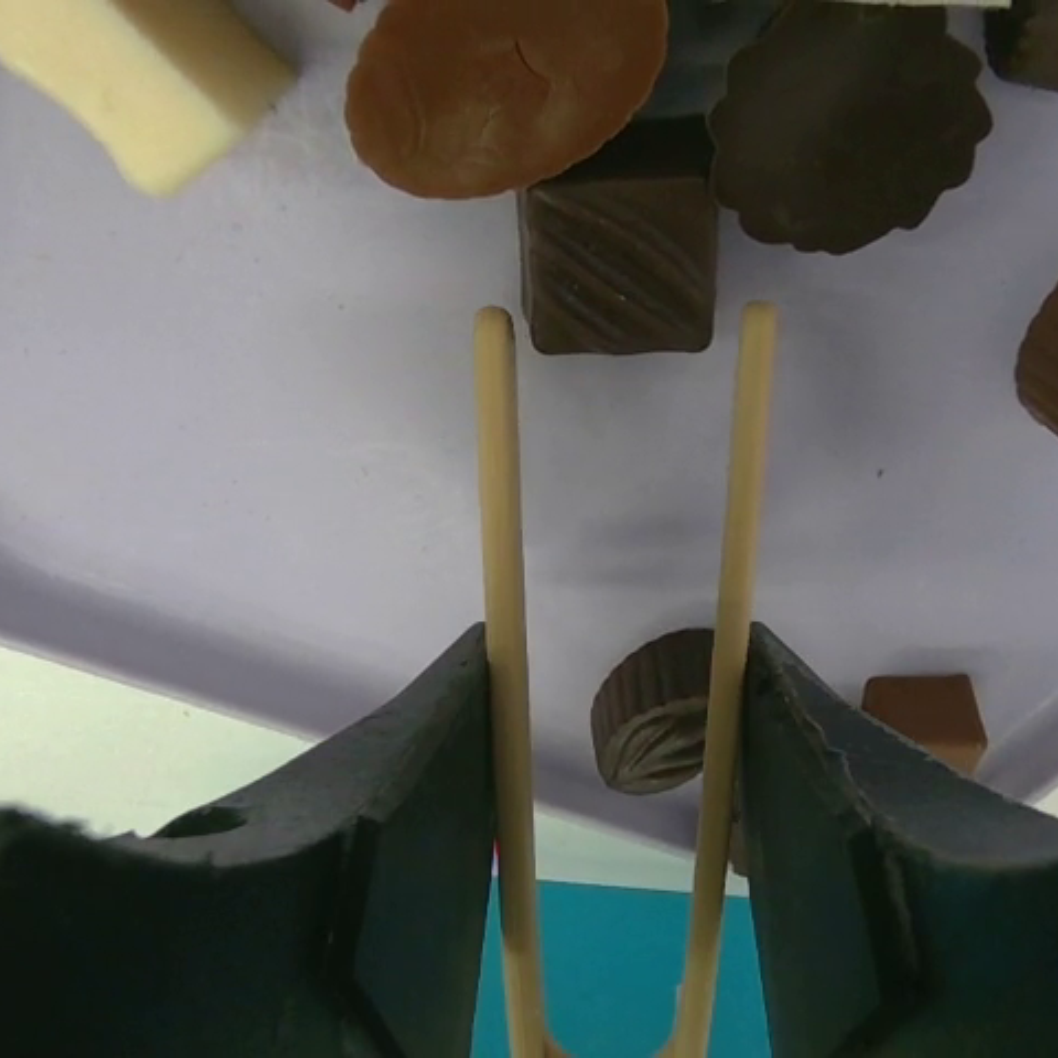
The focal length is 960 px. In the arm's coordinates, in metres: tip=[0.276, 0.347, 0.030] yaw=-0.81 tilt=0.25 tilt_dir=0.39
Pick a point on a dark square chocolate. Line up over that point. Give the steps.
Dark square chocolate: at (616, 221)
Spot straight below the gripper: (608, 565)
Gap right in the picture ≈ 0.000 m
Gap up in the picture ≈ 0.065 m
Picture right, in the arm's axes = (cos(yaw), sin(yaw)) = (cos(-0.81), sin(-0.81)) = (0.689, -0.724)
Picture up, in the arm's axes = (-sin(yaw), cos(yaw)) = (0.724, 0.689)
Move = gap right × picture right + gap up × picture up = 0.000 × (0.689, -0.724) + 0.065 × (0.724, 0.689) = (0.047, 0.045) m
Target = tip + move = (0.276, 0.347) + (0.047, 0.045) = (0.323, 0.392) m
Distance to move = √(0.047² + 0.045²) = 0.065 m
Lined up already (within 0.02 m)? 0.065 ≥ 0.02, so no
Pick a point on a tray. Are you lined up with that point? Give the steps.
Tray: at (122, 428)
Spot straight below the gripper: (608, 565)
Gap right in the picture ≈ -0.073 m
Gap up in the picture ≈ 0.031 m
Picture right, in the arm's axes = (cos(yaw), sin(yaw)) = (cos(-0.81), sin(-0.81)) = (0.689, -0.724)
Picture up, in the arm's axes = (-sin(yaw), cos(yaw)) = (0.724, 0.689)
Move = gap right × picture right + gap up × picture up = -0.073 × (0.689, -0.724) + 0.031 × (0.724, 0.689) = (-0.028, 0.074) m
Target = tip + move = (0.276, 0.347) + (-0.028, 0.074) = (0.248, 0.421) m
Distance to move = √((-0.028)² + 0.074²) = 0.079 m
Lined up (within 0.02 m)? 0.079 ≥ 0.02, so no
